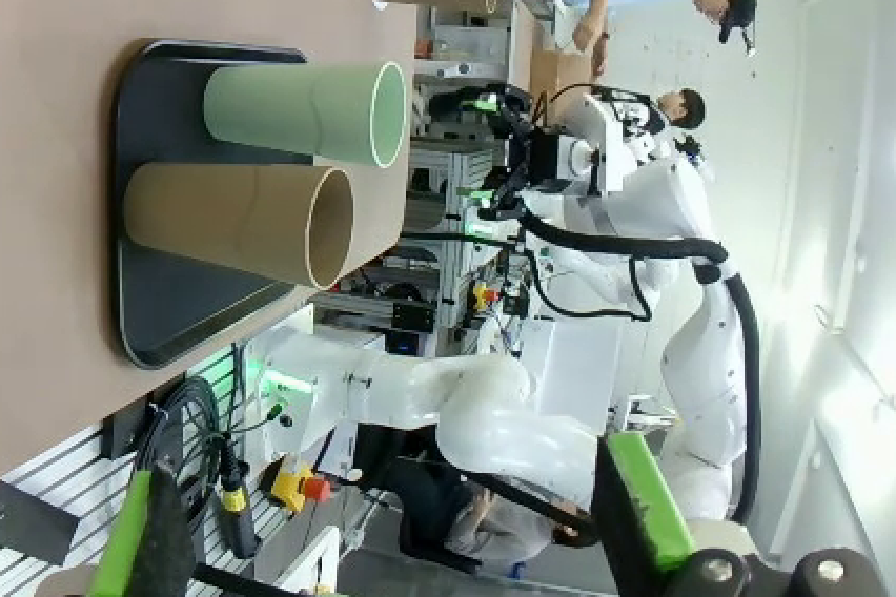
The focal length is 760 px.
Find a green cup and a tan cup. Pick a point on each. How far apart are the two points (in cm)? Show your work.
Green cup: pixel (341, 112), depth ≈ 58.1 cm
Tan cup: pixel (266, 221), depth ≈ 50.0 cm
Difference across the image ≈ 10.0 cm
Depth difference = 58.1 − 50.0 = 8.1 cm
Distance = √(difference across the image² + depth difference²) = √(10.0² + 8.1²) = 12.9 cm
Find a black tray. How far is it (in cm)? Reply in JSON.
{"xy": [173, 301], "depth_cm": 63.9}
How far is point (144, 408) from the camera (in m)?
0.850
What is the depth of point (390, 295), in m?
2.786
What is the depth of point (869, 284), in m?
3.376
